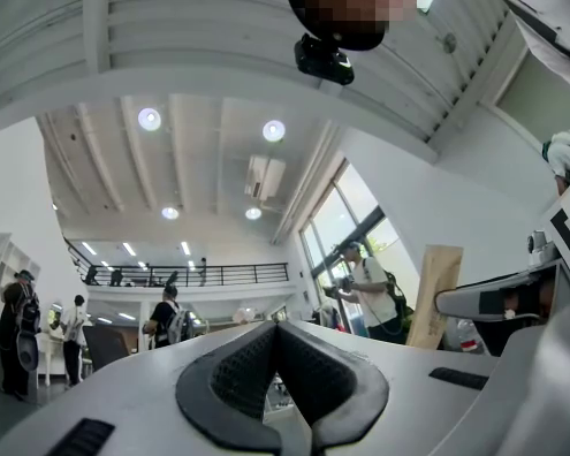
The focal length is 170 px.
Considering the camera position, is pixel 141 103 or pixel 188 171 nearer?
pixel 141 103

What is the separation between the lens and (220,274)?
5533mm

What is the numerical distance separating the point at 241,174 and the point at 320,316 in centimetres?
470.5

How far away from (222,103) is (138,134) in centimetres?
251.3

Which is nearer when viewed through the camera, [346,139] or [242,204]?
[346,139]

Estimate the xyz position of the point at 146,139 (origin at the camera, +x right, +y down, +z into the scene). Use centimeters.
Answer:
(-377.2, -251.6, 371.2)

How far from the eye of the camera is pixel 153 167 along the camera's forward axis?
14.478 feet

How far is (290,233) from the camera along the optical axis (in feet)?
21.390

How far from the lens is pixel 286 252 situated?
22.299ft

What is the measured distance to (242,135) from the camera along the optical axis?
425.6cm

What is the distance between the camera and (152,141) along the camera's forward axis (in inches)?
149.81

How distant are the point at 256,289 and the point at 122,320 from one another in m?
5.722

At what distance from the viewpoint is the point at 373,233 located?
3.545m

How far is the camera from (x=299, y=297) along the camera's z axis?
5647 mm

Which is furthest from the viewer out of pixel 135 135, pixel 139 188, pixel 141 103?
pixel 139 188

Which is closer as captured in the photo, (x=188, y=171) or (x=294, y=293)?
(x=188, y=171)

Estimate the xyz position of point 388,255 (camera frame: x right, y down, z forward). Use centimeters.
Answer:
(204.9, 51.6, 316.8)

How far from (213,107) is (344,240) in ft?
15.149

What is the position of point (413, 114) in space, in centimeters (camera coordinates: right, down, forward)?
(158.3, -138.3, 166.7)

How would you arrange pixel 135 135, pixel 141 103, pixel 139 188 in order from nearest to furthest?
pixel 141 103
pixel 135 135
pixel 139 188

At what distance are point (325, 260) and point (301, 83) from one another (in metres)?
4.407

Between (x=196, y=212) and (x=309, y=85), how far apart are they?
618.0cm

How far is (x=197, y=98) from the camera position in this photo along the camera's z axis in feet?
10.775
